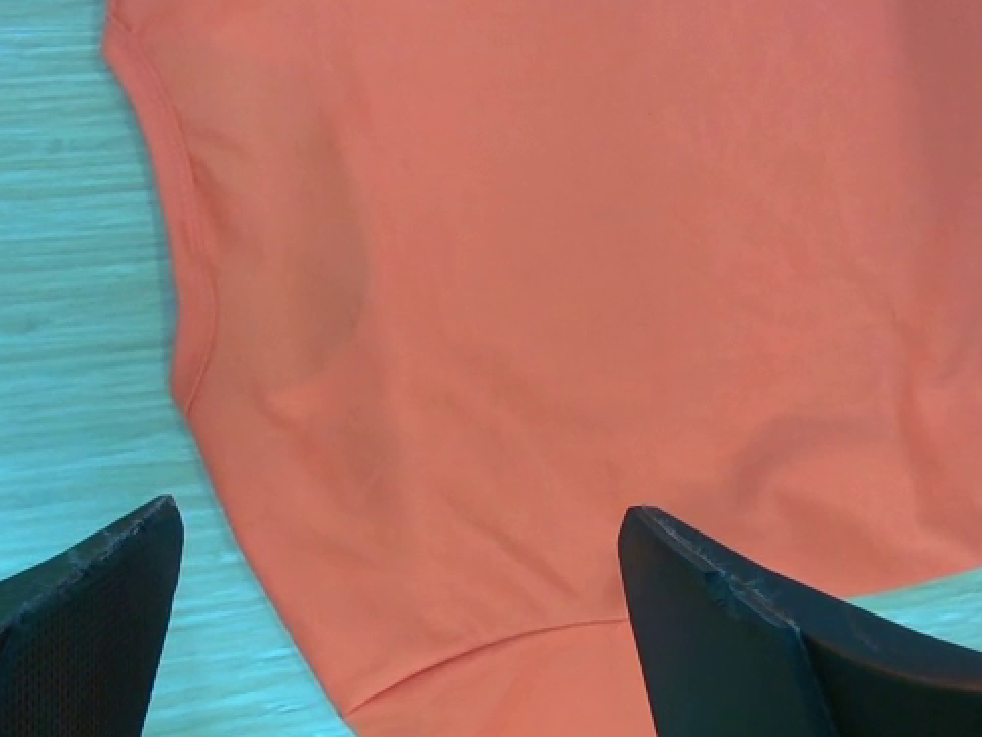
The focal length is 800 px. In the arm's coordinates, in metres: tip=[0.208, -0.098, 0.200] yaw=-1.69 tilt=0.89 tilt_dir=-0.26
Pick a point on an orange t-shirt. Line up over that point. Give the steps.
Orange t-shirt: at (565, 229)
Going straight down, the gripper lands at: (330, 465)
Offset right in the image ≈ 0.102 m
Offset up in the image ≈ 0.103 m
Image right, in the arm's axes = (cos(yaw), sin(yaw)) = (cos(-1.69), sin(-1.69)) = (-0.119, -0.993)
Image up, in the arm's axes = (-sin(yaw), cos(yaw)) = (0.993, -0.119)
Move = offset right · image right + offset up · image up = 0.102 · (-0.119, -0.993) + 0.103 · (0.993, -0.119) = (0.090, -0.114) m
New position = tip + move = (0.208, -0.098) + (0.090, -0.114) = (0.298, -0.212) m
Distance to move = √(0.090² + (-0.114)²) = 0.145 m
Already lined up (within 0.02 m)? 0.145 ≥ 0.02, so no
